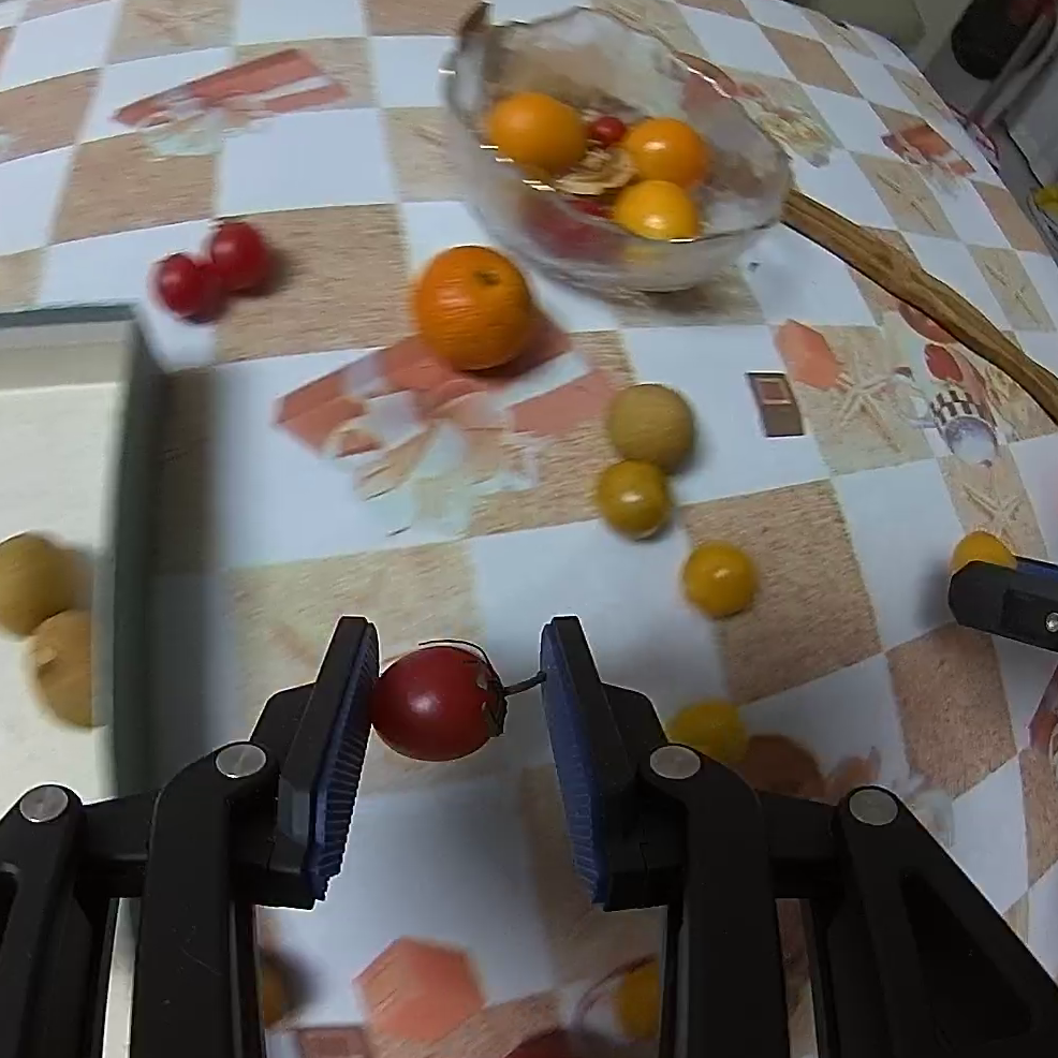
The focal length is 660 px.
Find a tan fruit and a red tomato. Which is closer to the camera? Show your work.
Tan fruit: at (652, 425), depth ~ 17.8 cm
Red tomato: at (434, 701), depth ~ 10.4 cm
Compare the depths: 10.4 < 17.8
Closer: red tomato
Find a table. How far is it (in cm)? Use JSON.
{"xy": [280, 56], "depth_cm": 25.9}
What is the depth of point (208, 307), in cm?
19.8
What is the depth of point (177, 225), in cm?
21.0
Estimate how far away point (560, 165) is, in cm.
21.8
